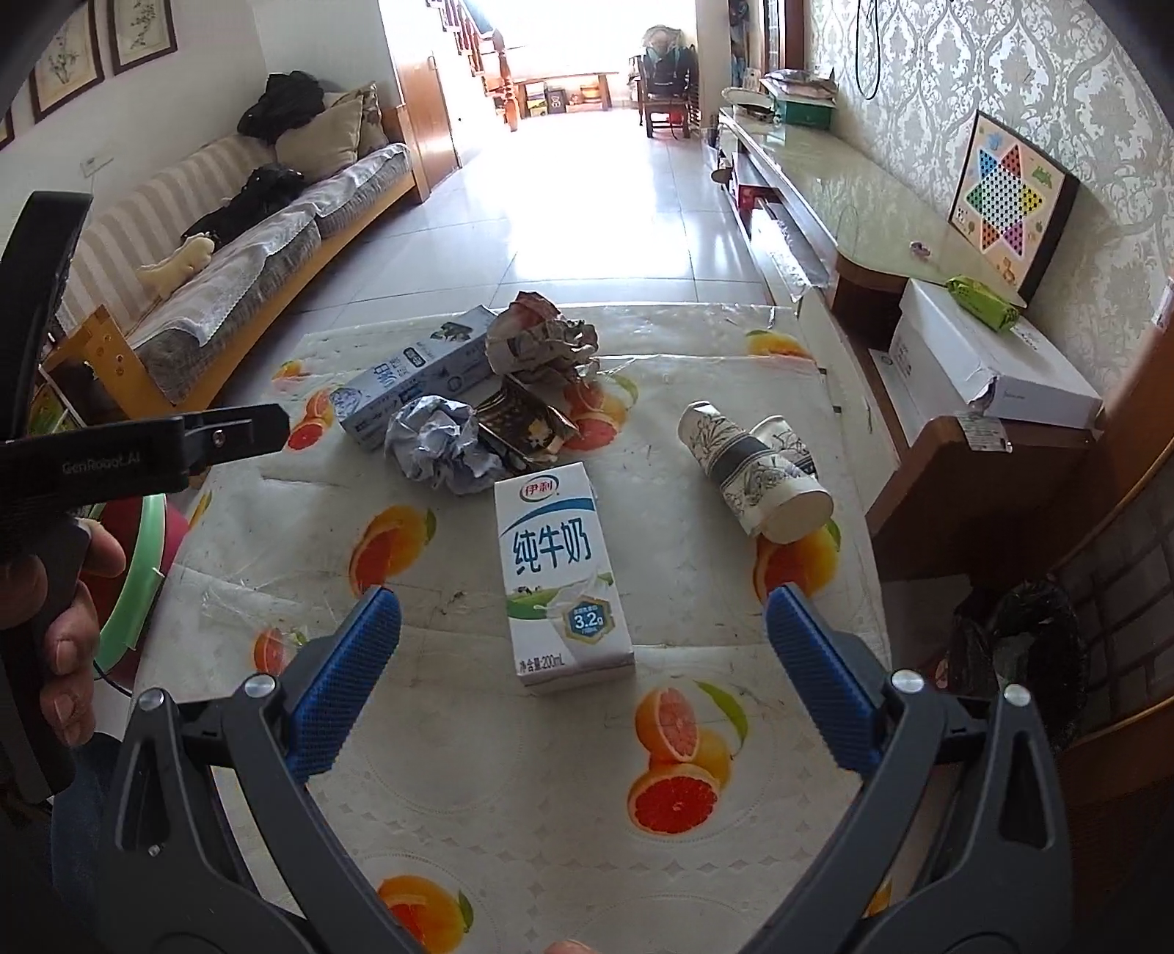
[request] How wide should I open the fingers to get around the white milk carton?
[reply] 5 cm
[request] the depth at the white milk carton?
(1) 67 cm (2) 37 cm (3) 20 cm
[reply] 3
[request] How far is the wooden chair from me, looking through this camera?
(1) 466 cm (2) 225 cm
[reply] 2
